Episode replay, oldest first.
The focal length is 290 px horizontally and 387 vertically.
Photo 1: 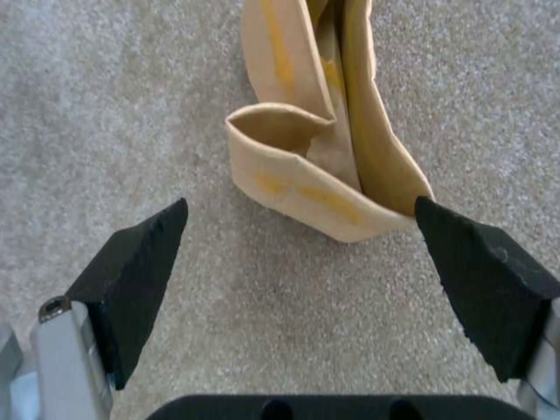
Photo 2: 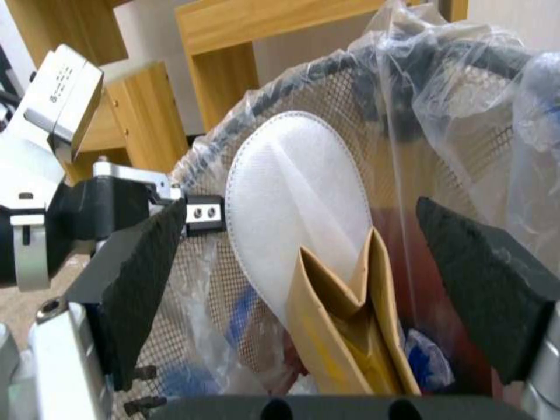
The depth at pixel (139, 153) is 32 inches.
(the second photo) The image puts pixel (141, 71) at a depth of 32 inches.
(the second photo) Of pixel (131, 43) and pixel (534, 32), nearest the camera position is pixel (534, 32).
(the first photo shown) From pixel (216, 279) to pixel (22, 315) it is 7 inches.
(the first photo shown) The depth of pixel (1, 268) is 10 inches.
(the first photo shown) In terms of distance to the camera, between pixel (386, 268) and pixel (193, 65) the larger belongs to pixel (193, 65).
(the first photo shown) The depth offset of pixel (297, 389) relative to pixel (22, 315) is -2 inches.
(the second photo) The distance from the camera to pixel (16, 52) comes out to 66 inches.
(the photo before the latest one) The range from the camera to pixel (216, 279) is 8 inches.
